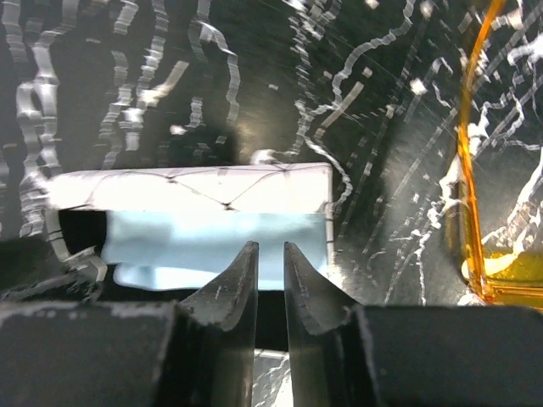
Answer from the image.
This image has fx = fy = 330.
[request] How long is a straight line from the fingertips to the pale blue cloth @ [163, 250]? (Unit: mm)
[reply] 92 mm
